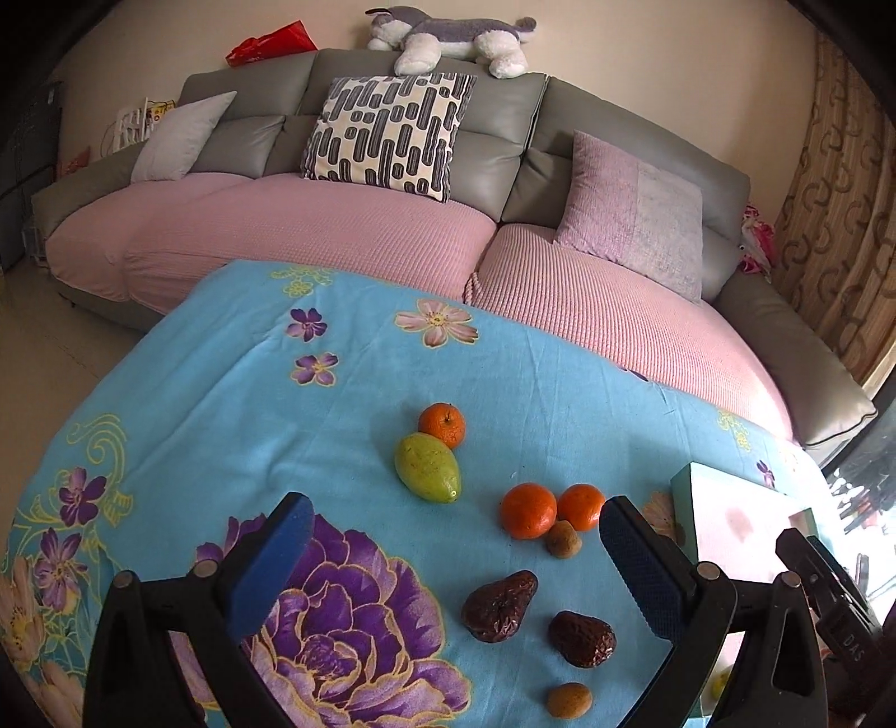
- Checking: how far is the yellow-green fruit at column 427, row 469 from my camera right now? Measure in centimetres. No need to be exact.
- ~22 cm
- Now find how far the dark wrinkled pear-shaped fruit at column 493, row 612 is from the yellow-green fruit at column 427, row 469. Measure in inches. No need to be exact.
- ~4 in
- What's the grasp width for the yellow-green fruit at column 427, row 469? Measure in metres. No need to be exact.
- ~0.04 m
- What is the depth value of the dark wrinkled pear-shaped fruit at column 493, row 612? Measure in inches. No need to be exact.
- ~6 in
